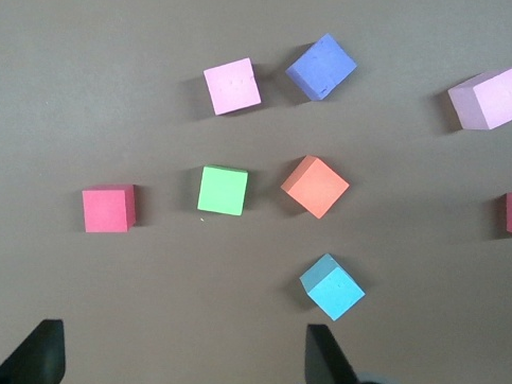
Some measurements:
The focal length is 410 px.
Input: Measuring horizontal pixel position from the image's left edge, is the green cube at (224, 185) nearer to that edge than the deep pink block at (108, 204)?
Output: no
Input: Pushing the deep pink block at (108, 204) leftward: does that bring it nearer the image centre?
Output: no
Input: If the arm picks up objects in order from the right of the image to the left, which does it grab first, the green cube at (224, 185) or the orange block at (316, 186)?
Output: the orange block
